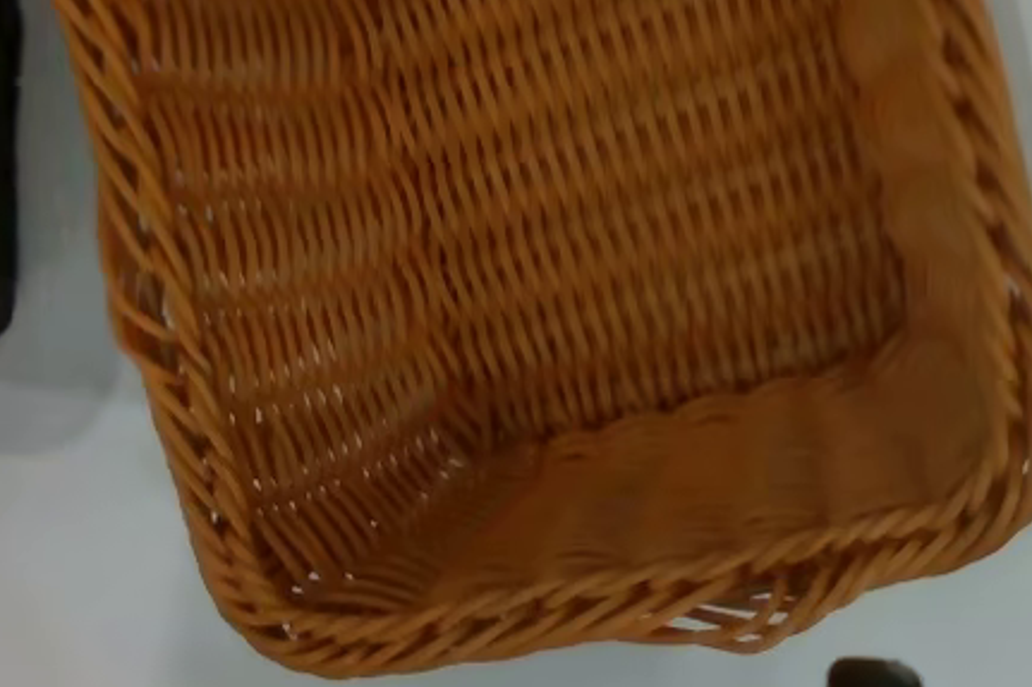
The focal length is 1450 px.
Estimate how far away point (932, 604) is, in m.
0.378
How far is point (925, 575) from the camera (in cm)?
28.3
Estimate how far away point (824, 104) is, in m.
0.371
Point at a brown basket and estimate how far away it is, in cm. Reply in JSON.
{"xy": [573, 257], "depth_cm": 38.9}
